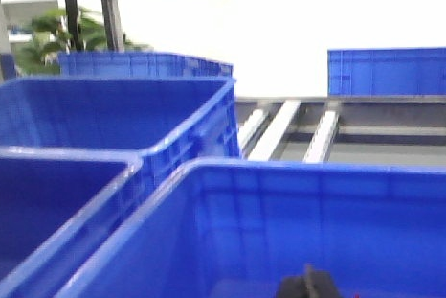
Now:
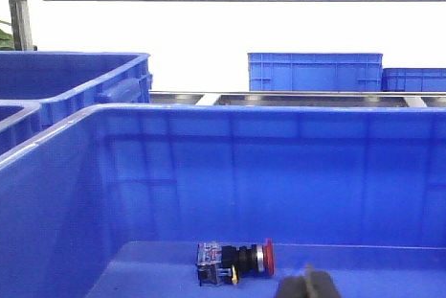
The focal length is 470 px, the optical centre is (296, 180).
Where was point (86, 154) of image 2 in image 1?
[185, 211]
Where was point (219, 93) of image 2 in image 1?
[299, 99]
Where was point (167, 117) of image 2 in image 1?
[258, 173]
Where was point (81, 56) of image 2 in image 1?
[173, 80]
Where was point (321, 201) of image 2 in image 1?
[410, 256]
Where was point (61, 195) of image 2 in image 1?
[164, 258]
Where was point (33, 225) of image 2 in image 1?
[142, 295]
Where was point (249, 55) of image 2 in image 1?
[329, 52]
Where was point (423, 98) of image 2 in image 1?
out of view
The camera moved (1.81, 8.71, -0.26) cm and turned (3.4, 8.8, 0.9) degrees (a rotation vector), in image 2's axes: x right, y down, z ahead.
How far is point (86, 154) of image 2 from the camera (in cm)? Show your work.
Match in image 1: (185, 211)
Lens distortion: small
Corrected for the turn = (185, 211) rotated by (-3.4, -8.8, -0.9) degrees = (105, 244)
Disparity in y = 244 − 154 = 90 px
Pixels from centre = 244 − 180 = 64 px
Depth = (focal length × move down − pixels from centre × move ahead) ÷ disparity = (470 × 8.71 − 64 × (-0.26)) ÷ 90 = (4093.7 − (-16.64)) ÷ 90 = 4110.34 ÷ 90 = 45.7 cm
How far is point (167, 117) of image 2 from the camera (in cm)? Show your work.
Match in image 1: (258, 173)
Lens distortion: small
Corrected for the turn = (258, 173) rotated by (-3.4, -8.8, -0.9) degrees = (184, 202)
Disparity in y = 202 − 117 = 85 px
Pixels from centre = 202 − 180 = 22 px
Depth = (focal length × move down − pixels from centre × move ahead) ÷ disparity = (470 × 8.71 − 22 × (-0.26)) ÷ 85 = (4093.7 − (-5.72)) ÷ 85 = 4099.42 ÷ 85 = 48.2 cm
